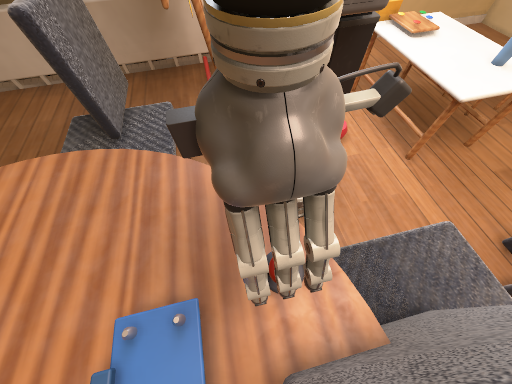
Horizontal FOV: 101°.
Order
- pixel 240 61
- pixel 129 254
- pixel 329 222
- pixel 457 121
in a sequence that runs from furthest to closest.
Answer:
pixel 457 121 > pixel 129 254 > pixel 329 222 > pixel 240 61

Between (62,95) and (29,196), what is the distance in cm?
218.3

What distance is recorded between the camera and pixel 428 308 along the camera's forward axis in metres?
0.565

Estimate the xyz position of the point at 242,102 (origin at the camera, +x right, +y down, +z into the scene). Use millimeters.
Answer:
(-7, -44, 104)

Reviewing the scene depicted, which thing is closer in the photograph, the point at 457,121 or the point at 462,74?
the point at 462,74

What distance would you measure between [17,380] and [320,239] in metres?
0.507

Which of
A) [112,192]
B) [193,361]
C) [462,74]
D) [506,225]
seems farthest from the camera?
[506,225]

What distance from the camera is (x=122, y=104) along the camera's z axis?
3.288 feet

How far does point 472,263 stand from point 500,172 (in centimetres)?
132.8

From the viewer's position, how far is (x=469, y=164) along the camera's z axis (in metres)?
1.461

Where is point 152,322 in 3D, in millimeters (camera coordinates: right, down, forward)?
(-154, 194, 314)

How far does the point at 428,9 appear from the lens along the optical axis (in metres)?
2.354

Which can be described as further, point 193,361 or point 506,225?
point 506,225

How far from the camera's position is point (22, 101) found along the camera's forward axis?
1.959 meters

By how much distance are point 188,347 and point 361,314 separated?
0.280 metres

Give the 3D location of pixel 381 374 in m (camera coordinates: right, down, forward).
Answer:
(0.132, 0.191, 0.222)

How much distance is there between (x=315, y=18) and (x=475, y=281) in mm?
853

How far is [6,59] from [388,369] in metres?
3.023

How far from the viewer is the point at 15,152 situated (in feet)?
5.308

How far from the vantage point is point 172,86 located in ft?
6.668

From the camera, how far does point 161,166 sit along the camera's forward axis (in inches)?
21.11

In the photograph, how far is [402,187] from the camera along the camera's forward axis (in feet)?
4.511

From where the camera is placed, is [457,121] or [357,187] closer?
[357,187]
